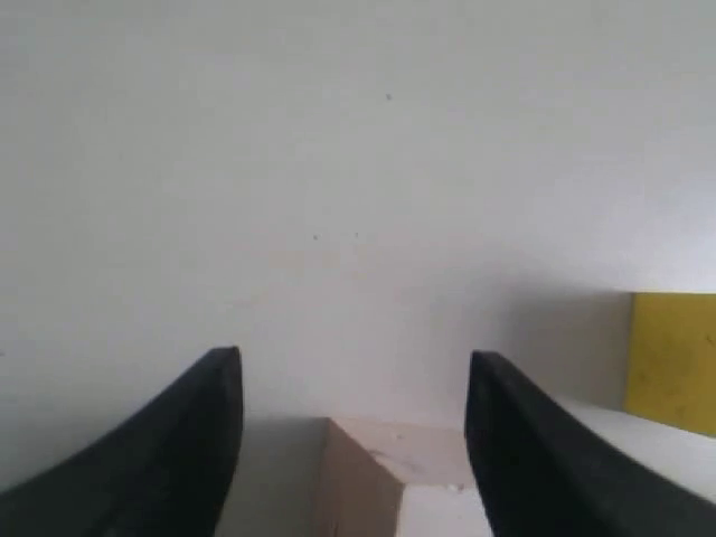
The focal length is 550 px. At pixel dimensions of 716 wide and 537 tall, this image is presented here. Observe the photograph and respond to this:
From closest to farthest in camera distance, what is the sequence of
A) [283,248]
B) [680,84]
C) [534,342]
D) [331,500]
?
1. [331,500]
2. [283,248]
3. [534,342]
4. [680,84]

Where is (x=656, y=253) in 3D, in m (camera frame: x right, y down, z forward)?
(0.153, 0.005, 0.284)

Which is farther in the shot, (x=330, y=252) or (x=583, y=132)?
(x=583, y=132)

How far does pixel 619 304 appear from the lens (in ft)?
0.91

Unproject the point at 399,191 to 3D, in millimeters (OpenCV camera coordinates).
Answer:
(19, -23, 241)

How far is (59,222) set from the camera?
0.656ft

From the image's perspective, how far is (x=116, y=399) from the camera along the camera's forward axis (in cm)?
20.3

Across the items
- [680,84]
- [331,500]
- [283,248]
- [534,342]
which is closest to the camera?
[331,500]

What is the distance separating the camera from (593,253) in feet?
0.89

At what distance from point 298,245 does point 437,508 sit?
0.11 metres

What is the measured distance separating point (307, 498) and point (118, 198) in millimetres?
139

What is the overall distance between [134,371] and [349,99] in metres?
0.14

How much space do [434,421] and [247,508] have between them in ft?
0.28

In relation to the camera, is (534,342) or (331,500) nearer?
(331,500)

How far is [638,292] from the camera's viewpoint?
0.903 feet

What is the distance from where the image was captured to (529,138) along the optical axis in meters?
0.26

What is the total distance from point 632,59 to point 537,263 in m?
0.12

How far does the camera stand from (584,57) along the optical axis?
274 millimetres

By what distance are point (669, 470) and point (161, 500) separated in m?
0.29

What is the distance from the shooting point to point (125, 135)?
20.7 centimetres

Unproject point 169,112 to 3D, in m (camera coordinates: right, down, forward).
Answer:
(-0.072, -0.050, 0.212)

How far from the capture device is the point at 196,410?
89 millimetres

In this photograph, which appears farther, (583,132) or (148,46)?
(583,132)
